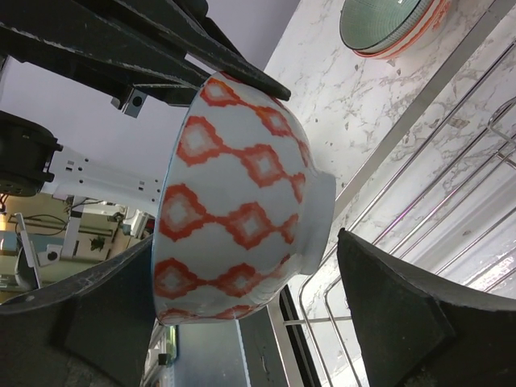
Q1. How far does the camera sit from the pale green ribbed bowl at [372, 23]? Use centimeters.
A1. 36.1

Q2. What is the direct line distance between the red-and-white flower-patterned bowl at [246, 211] and the pale green ribbed bowl at [372, 23]? Use centimeters.
A2. 35.7

Q3. Camera distance of the red-and-white flower-patterned bowl at [246, 211]? Use centimeters.
A3. 10.2

Q4. Could you tell me how long the red-and-white flower-patterned bowl at [246, 211] is in the real world? Use centimeters.
A4. 9.1

